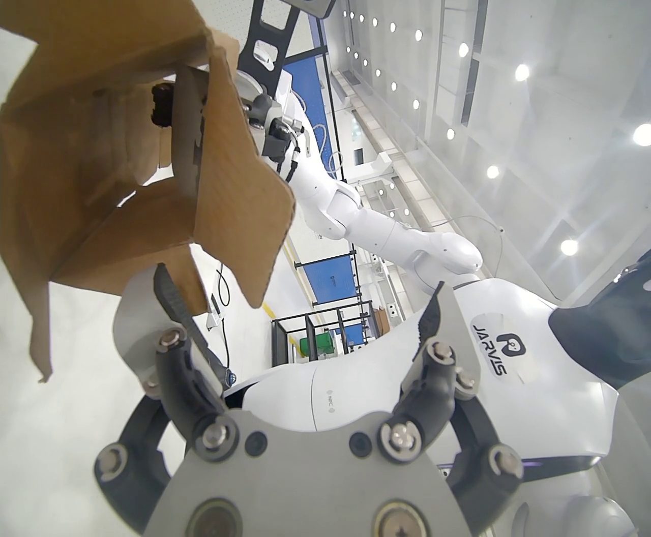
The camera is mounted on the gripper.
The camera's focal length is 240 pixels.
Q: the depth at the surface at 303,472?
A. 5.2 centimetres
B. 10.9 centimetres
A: A
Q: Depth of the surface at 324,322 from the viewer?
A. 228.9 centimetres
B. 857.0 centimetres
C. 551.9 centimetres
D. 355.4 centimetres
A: D
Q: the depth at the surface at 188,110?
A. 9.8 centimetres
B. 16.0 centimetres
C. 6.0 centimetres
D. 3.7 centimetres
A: A
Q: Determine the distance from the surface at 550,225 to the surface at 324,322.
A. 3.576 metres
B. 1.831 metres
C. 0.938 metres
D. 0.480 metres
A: A
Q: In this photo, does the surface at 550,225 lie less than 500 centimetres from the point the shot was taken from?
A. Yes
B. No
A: A
